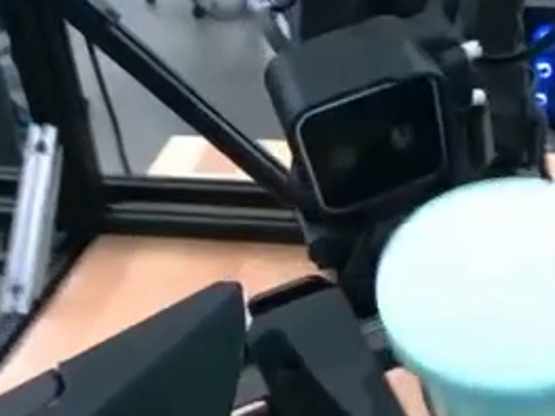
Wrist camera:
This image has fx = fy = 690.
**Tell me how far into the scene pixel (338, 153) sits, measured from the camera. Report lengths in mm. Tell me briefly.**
Around 206 millimetres.

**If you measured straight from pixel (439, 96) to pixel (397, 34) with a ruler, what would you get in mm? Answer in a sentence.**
I get 24 millimetres.

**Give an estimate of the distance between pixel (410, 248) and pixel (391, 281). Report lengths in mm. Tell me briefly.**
Looks like 8 millimetres.

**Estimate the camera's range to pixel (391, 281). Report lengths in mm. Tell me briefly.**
113 millimetres.

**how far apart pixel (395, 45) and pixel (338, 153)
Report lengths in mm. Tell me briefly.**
Best guess: 37 millimetres.

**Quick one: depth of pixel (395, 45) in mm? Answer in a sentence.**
The depth is 204 millimetres.

